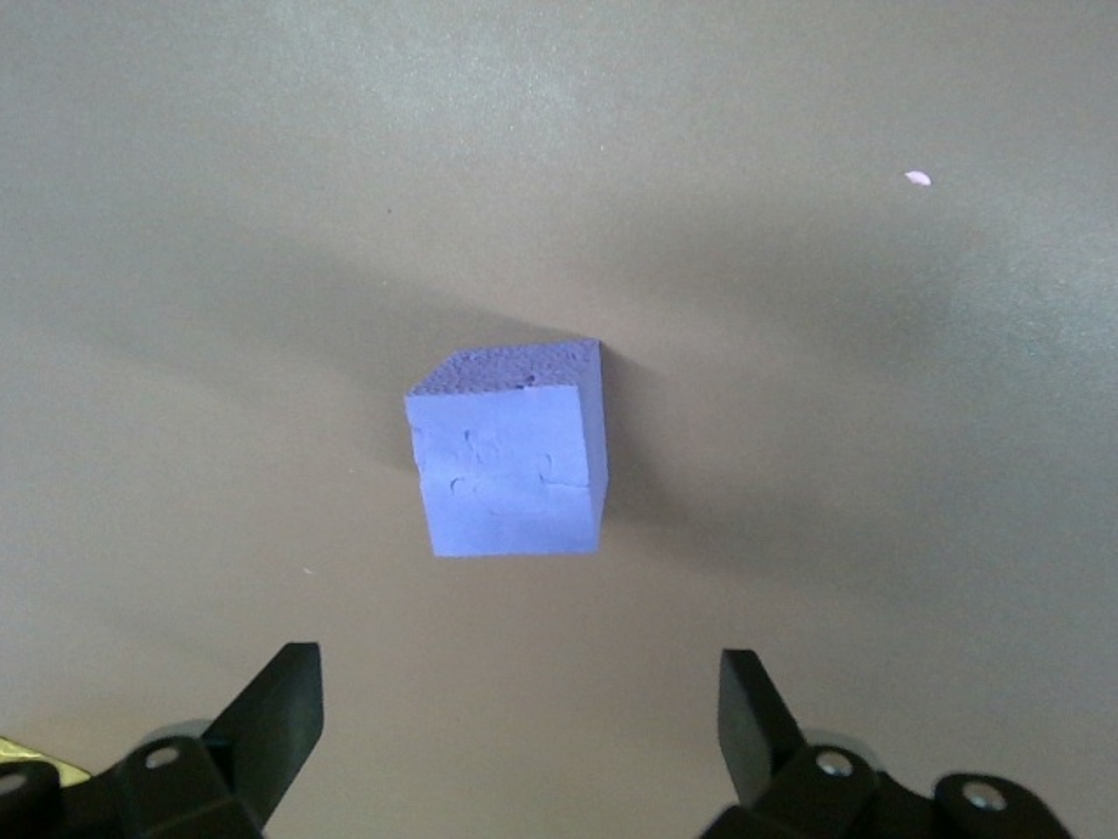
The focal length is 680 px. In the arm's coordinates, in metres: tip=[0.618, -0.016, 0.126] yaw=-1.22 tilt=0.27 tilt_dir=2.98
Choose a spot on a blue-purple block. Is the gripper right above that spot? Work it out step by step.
Blue-purple block: pixel (507, 420)
Where the gripper would land: (562, 540)
Error right in the image ≈ -0.017 m
Error up in the image ≈ 0.044 m
Image right, in the arm's axes = (cos(yaw), sin(yaw)) = (cos(-1.22), sin(-1.22)) = (0.344, -0.939)
Image up, in the arm's axes = (-sin(yaw), cos(yaw)) = (0.939, 0.344)
Move = error right * image right + error up * image up = -0.017 * (0.344, -0.939) + 0.044 * (0.939, 0.344) = (0.035, 0.031) m
Target = tip + move = (0.618, -0.016) + (0.035, 0.031) = (0.653, 0.015) m
Length of the move = sqrt(0.035^2 + 0.031^2) = 0.047 m
Lined up (within 0.02 m)? 0.047 >= 0.02, so no
